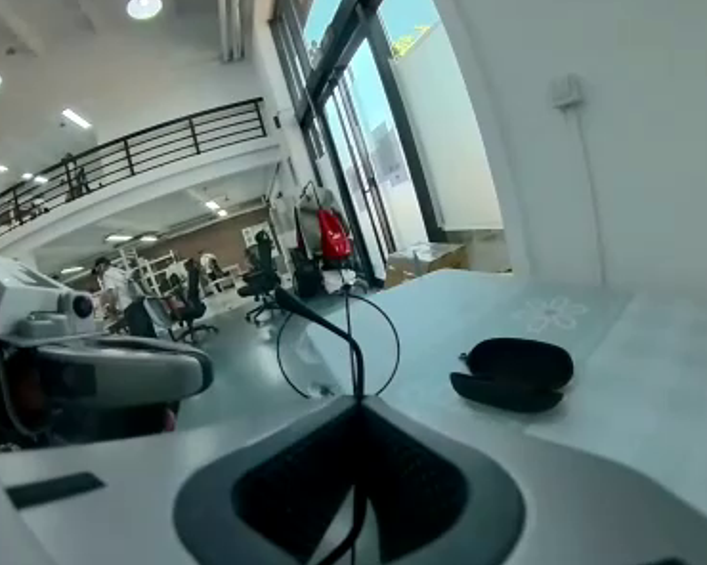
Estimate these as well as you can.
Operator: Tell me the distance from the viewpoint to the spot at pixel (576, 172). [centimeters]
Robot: I'd estimate 71.5 cm.
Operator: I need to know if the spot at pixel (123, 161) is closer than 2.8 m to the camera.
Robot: no
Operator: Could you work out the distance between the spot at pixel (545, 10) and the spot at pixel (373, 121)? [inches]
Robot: roughly 74.4 in
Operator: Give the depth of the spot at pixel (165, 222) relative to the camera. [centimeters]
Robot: Its depth is about 447.0 cm.
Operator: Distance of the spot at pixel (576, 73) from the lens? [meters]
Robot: 0.561 m.
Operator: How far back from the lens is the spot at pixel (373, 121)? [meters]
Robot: Maybe 2.269 m.
